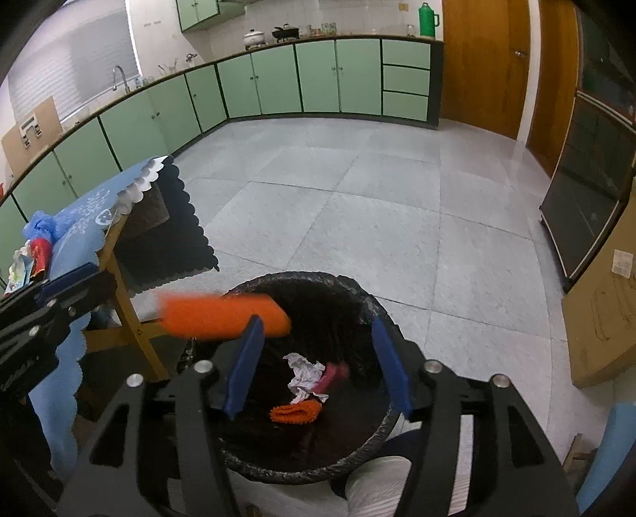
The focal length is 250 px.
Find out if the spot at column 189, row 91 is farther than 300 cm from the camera No
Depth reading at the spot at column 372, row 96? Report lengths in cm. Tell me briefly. Depth: 158.9 cm.
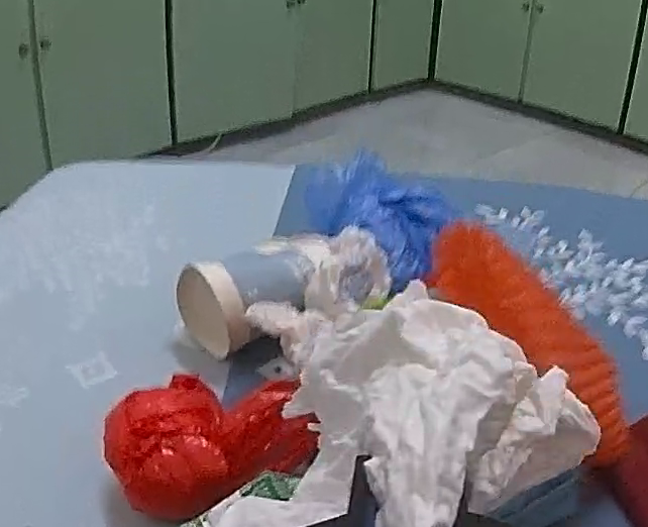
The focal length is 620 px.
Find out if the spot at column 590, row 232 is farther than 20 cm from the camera Yes
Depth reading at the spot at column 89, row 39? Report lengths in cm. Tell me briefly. Depth: 154.6 cm.
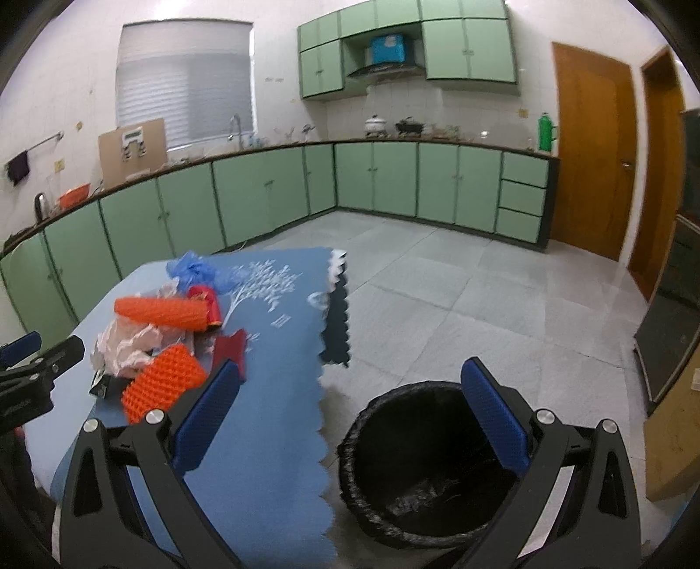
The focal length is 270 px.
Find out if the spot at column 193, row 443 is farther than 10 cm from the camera No
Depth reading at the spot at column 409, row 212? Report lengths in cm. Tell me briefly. Depth: 233.2 cm.
